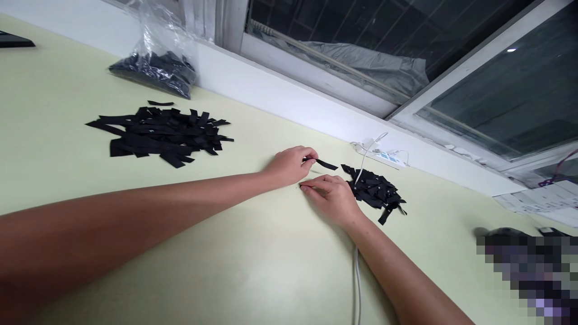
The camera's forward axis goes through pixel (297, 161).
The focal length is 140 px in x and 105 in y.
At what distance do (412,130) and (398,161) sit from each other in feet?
0.598

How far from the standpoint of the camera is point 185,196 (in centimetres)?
16.2

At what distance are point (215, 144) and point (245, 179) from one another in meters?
0.165

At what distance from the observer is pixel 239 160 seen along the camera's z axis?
30.7cm

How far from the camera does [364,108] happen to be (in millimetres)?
593

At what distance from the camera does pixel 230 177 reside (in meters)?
0.203

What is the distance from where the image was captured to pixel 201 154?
279 millimetres

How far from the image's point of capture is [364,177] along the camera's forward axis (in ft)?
1.322

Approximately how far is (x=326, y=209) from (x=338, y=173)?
0.628ft

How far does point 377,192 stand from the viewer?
36.9 centimetres

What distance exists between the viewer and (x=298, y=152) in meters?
0.266

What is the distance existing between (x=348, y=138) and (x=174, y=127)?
1.765ft

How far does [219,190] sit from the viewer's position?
18.4cm

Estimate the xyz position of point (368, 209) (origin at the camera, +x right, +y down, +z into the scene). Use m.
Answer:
(0.172, 0.155, 0.348)

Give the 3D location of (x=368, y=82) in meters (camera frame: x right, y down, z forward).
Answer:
(0.318, -0.464, 0.641)

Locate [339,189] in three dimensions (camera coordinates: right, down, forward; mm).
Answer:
(75, 68, 255)
